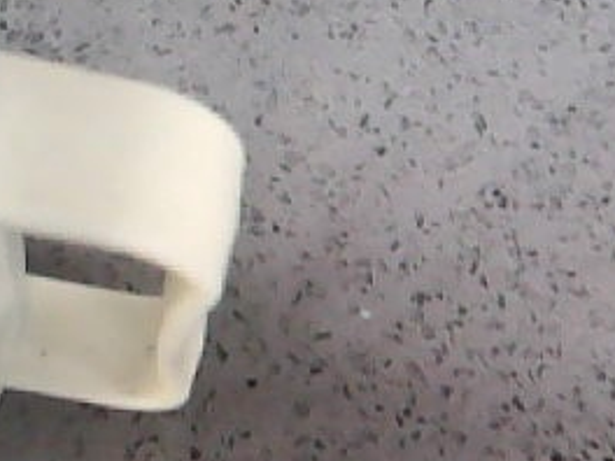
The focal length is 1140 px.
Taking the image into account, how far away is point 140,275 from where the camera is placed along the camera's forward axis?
7.97 inches

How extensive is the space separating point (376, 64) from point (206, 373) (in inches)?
2.80

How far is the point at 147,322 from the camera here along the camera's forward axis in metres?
0.179

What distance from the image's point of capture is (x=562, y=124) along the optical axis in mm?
227

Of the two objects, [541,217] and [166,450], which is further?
[541,217]

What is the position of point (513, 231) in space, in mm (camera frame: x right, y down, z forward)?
(39, 0, 217)

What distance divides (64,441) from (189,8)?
0.288 ft

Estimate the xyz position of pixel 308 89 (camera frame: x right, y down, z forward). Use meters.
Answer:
(0.000, -0.027, 0.222)

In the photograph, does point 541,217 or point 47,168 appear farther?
point 541,217

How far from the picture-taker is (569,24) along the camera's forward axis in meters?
0.236

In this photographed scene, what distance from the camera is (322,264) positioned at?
20.8cm

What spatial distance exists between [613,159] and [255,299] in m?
0.077

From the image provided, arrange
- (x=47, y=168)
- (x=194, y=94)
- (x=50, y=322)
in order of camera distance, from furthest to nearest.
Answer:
(x=194, y=94) > (x=50, y=322) > (x=47, y=168)

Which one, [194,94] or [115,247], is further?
[194,94]

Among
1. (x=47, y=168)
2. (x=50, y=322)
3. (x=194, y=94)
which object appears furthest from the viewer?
(x=194, y=94)

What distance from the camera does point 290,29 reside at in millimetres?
226

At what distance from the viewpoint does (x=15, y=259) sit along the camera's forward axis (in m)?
0.151

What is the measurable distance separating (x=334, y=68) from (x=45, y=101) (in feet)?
0.378

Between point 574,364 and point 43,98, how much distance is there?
126mm

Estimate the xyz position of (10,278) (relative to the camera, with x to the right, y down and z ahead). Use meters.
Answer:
(-0.039, 0.006, 0.149)

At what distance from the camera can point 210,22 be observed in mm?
224

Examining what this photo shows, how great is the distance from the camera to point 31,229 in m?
0.112
